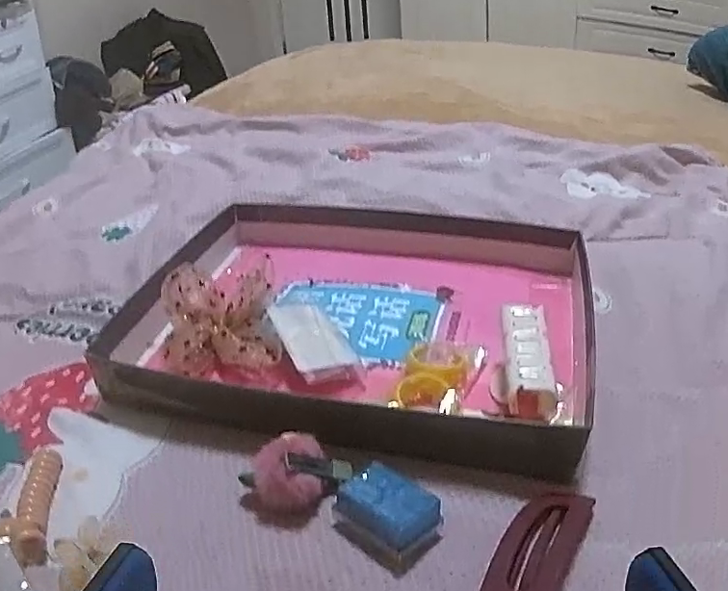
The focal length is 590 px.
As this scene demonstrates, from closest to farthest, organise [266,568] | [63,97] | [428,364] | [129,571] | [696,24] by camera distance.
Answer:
[129,571] → [266,568] → [428,364] → [63,97] → [696,24]

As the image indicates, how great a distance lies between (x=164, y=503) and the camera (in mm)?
284

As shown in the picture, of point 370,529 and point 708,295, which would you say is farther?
point 708,295

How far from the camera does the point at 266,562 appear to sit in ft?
0.82

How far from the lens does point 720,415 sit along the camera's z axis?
0.30 m

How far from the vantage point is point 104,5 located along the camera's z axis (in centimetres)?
207.6

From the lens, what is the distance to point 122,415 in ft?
1.15

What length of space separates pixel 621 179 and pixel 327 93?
0.64m

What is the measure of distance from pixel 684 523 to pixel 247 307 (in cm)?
29.7

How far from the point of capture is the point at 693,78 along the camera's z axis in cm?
135.4

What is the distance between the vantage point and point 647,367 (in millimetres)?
348

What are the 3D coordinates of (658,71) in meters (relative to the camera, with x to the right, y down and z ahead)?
(0.772, -0.634, 1.377)

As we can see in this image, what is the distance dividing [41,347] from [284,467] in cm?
26.9

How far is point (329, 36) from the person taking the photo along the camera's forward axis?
129.23 inches

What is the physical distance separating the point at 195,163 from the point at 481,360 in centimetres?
48.7

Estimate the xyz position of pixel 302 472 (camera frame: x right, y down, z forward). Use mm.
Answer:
(-29, 83, 270)

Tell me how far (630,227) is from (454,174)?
7.79 inches

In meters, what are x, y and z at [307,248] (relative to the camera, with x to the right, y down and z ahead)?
(-0.049, -0.041, 0.514)

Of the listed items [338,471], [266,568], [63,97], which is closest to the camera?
[266,568]

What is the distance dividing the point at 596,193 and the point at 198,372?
435 mm

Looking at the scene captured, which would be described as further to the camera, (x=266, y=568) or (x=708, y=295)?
(x=708, y=295)

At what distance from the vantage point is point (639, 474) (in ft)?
0.91

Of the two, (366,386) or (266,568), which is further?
(366,386)
